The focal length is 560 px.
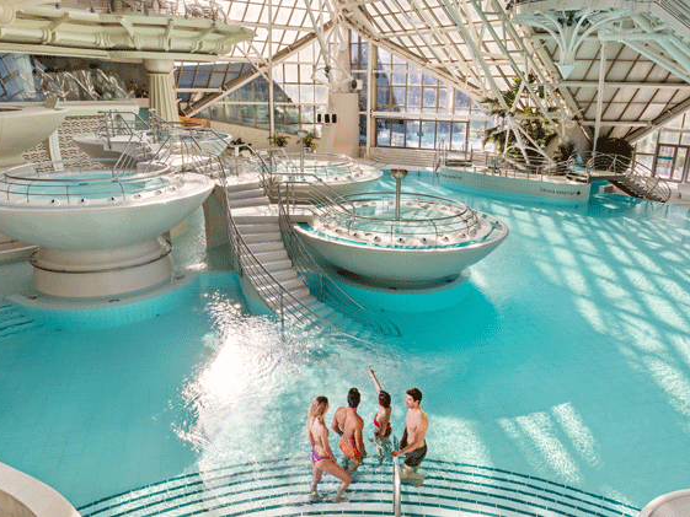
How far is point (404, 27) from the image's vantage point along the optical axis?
2624 centimetres

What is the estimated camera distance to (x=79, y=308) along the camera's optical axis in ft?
32.8

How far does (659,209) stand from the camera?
62.3ft

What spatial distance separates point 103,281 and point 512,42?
18.6 metres

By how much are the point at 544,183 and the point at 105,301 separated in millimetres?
15816

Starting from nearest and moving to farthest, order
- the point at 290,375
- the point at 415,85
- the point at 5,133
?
the point at 290,375
the point at 5,133
the point at 415,85

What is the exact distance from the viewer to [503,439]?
22.4 ft

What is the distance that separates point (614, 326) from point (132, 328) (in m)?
8.54

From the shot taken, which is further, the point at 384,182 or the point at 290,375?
the point at 384,182

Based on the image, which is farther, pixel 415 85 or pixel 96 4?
pixel 415 85

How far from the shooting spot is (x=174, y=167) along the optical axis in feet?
38.7

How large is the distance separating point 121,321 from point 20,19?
11.7 m

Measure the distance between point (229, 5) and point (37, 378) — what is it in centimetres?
2254

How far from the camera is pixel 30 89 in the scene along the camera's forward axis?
58.1 feet

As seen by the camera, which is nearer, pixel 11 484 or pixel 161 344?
pixel 11 484

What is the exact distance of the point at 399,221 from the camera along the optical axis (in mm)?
10753

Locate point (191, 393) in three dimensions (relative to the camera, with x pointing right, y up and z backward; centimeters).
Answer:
(-213, -187, -777)

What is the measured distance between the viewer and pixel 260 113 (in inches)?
1244

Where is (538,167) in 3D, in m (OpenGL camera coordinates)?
(7.38, 3.48, -21.74)

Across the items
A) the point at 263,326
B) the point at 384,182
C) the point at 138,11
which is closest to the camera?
the point at 263,326

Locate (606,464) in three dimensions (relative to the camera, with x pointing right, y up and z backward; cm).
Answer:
(293, -231, -637)

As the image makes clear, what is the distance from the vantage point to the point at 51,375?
8.27 metres

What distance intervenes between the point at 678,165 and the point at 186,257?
69.4ft
